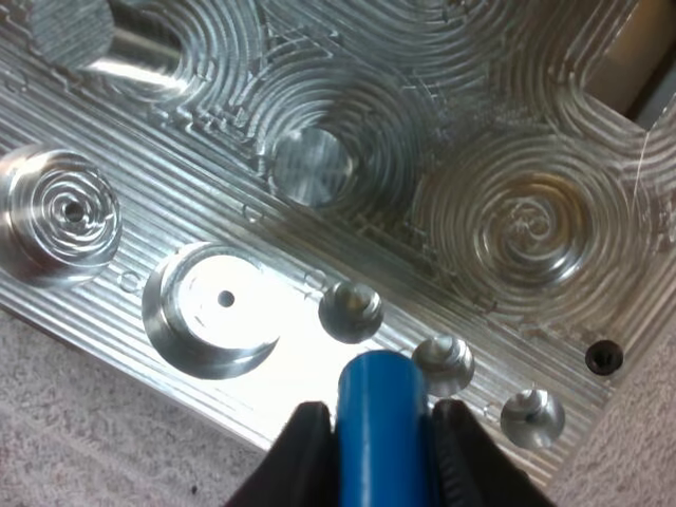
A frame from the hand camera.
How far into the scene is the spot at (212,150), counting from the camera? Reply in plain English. Maybe 17.8 cm.
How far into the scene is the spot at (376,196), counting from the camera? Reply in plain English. Maybe 17.5 cm.
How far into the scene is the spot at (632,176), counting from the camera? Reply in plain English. Maybe 17.4 cm.
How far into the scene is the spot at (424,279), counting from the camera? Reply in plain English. Maybe 18.0 cm.
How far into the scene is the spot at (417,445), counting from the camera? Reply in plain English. Maybe 9.5 cm.
